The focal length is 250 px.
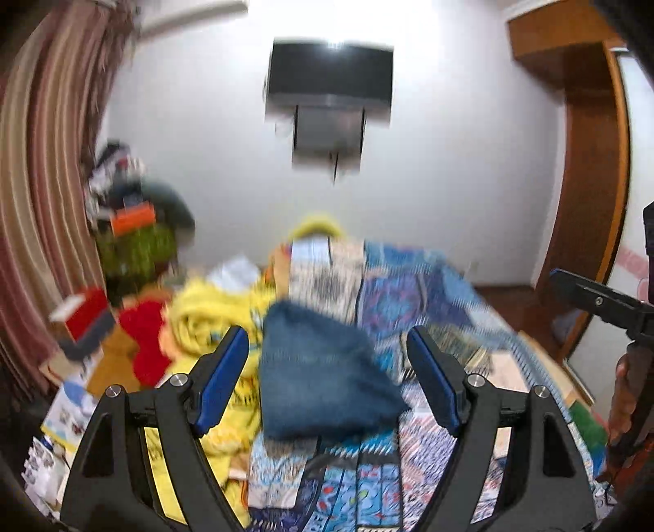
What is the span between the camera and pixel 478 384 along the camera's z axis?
0.071 meters

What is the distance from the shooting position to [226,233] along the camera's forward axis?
5.234 feet

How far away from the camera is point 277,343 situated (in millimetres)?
436

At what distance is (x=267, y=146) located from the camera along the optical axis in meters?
1.383

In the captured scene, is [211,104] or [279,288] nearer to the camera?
[279,288]

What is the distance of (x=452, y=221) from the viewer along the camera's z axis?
64.64 inches

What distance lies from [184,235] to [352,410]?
1670 mm

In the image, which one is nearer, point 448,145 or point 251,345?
point 251,345

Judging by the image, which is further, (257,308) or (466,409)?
(257,308)

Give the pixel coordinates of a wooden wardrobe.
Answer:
(588, 163)

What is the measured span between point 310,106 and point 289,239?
859mm

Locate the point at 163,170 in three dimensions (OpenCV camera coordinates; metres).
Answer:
(-1.120, -0.643, 1.364)

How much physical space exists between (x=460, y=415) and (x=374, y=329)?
1.906ft

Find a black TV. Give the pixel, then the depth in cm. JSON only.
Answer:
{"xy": [327, 85], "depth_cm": 118.0}

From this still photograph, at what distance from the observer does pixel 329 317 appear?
0.513m

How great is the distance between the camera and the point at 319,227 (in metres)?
1.610

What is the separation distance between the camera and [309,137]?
130.9cm

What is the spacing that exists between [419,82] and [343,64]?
509 mm

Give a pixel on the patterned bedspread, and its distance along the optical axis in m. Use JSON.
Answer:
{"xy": [408, 295], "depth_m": 0.716}

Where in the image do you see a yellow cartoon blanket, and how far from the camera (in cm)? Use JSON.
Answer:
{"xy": [213, 323], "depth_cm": 48.0}

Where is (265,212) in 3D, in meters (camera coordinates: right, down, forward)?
(-0.393, -0.334, 1.558)
